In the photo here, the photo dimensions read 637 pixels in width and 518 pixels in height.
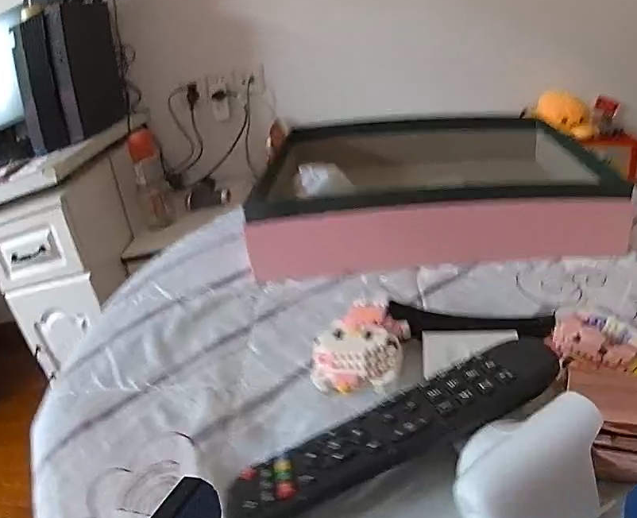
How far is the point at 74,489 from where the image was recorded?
0.680 feet

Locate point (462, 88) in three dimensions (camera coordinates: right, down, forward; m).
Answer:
(0.397, -0.512, 1.336)

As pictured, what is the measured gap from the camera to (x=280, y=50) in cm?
132.2

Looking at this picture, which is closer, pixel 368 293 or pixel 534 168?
pixel 368 293

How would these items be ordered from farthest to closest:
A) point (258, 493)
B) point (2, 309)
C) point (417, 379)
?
point (2, 309)
point (417, 379)
point (258, 493)

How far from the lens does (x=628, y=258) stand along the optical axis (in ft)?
1.029

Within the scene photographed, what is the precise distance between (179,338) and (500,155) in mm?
403

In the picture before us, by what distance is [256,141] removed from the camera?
1.436 meters

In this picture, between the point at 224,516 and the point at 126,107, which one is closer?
the point at 224,516

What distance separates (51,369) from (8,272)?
0.303m

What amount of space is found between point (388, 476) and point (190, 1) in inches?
56.28

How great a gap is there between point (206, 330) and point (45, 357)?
3.619ft

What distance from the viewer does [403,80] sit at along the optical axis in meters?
1.343

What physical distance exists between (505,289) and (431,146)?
10.66 inches

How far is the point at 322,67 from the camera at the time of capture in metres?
1.339

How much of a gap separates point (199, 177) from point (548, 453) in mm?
1457

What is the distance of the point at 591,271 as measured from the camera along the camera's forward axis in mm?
306

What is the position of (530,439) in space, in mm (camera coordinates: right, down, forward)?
(68, 58, 141)

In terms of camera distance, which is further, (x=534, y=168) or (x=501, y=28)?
(x=501, y=28)

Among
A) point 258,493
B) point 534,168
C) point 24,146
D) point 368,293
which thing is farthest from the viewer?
point 24,146

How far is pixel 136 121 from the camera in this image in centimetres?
134.8

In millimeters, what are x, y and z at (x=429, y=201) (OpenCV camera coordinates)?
(73, -40, 321)

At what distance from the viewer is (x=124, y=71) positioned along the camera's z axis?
1.352 m
